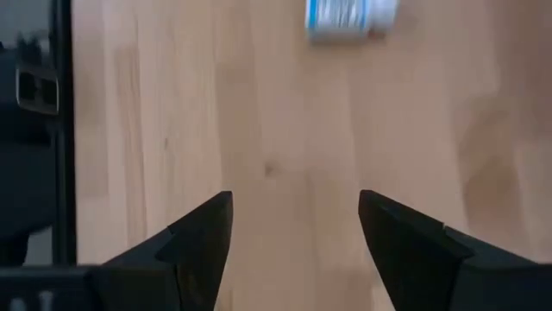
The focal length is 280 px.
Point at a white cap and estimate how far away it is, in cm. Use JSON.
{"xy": [384, 22], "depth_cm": 26.2}
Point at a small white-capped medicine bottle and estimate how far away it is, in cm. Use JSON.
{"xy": [338, 18], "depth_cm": 26.0}
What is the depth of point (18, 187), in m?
0.345
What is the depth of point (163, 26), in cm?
33.5
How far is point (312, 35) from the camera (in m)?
0.288
